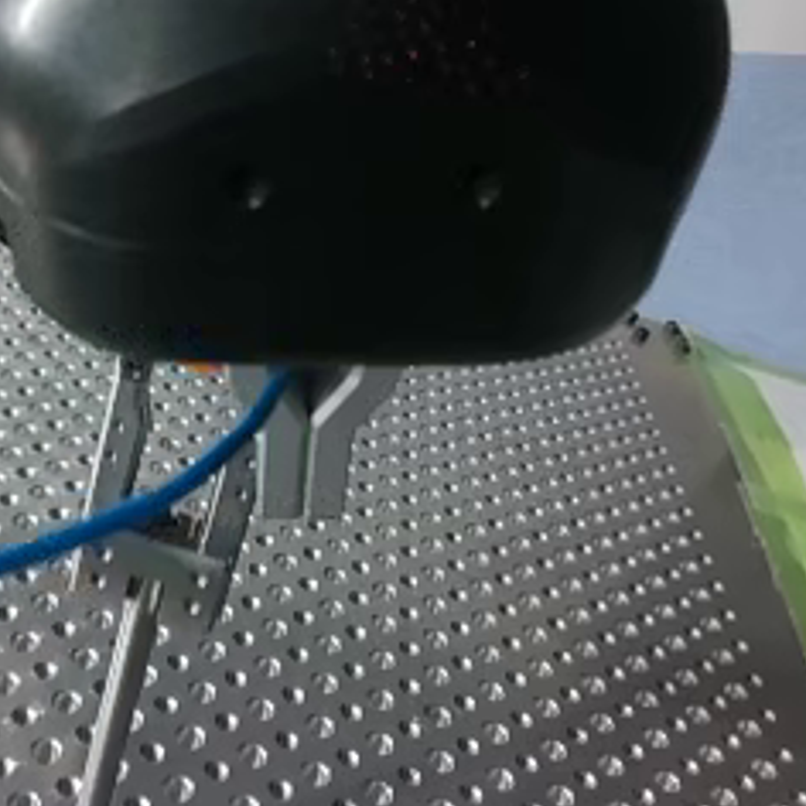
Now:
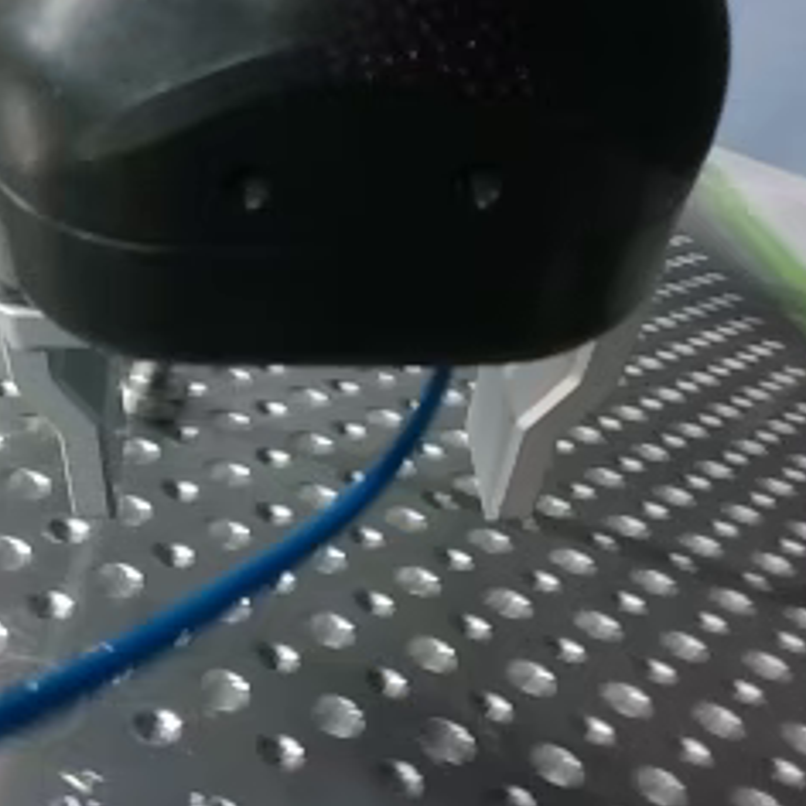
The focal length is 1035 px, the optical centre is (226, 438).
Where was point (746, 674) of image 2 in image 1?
out of view
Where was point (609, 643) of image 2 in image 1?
out of view
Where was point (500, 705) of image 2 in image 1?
out of view
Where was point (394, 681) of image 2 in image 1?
out of view
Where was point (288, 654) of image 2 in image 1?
out of view
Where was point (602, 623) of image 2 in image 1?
out of view
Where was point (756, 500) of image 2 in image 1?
out of view
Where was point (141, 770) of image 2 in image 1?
out of view
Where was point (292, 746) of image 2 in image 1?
out of view
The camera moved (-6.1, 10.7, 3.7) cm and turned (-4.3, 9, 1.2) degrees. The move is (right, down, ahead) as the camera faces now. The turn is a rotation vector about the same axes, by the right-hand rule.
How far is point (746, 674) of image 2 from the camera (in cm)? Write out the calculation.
Same point in image 1: out of view, so can't triangulate
Depth: about 21.6 cm
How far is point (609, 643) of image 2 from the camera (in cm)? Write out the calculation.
Same point in image 1: out of view, so can't triangulate
Depth: about 21.0 cm
